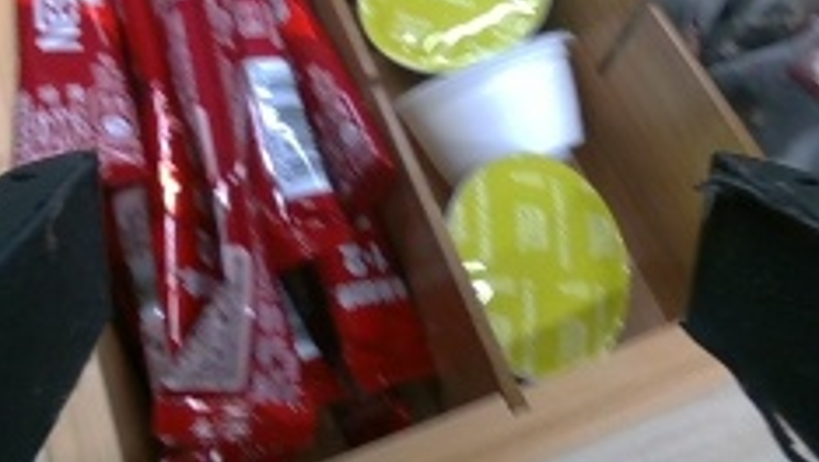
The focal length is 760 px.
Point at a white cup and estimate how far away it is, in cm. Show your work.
Pixel: (488, 110)
Edges: (480, 62), (517, 153)
Size in the image = sqrt((517 - 480)**2 + (153 - 62)**2) = 98 px
Physical size ~ 2.5 cm
Distance from the camera = focal length * physical size / size in the image = 760 * 2.5 / 98 = 19.4 cm
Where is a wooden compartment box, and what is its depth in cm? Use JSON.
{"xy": [659, 120], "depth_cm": 18.5}
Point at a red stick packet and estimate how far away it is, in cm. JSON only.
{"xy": [78, 110], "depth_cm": 14.9}
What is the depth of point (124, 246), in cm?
15.2
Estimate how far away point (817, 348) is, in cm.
7.5
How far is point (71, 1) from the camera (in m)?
0.17
